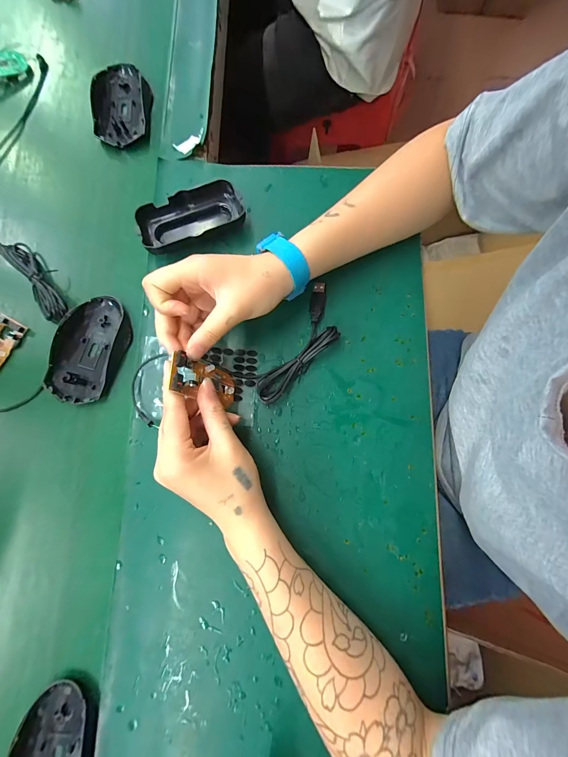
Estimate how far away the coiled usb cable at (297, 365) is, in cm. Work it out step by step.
Edges: (208, 359), (325, 284)
Real size ≈ 14.2 cm
Size in the image = √((325 − 208)² + (359 − 284)²) = 139 px
Focal length ≈ 310 px
Distance = focal length × real size ÷ size in the image = 310 × 14.2 ÷ 139 = 31.7 cm
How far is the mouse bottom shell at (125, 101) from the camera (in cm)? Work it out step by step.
Edges: (121, 63), (121, 150)
Real size ≈ 10.5 cm
Size in the image = 150 − 63 = 87 px
Distance = focal length × real size ÷ size in the image = 310 × 10.5 ÷ 87 = 37.4 cm
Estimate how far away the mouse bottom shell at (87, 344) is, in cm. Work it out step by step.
Edges: (110, 296), (63, 402)
Real size ≈ 12.0 cm
Size in the image = √((110 − 63)² + (402 − 296)²) = 116 px
Distance = focal length × real size ÷ size in the image = 310 × 12.0 ÷ 116 = 32.1 cm
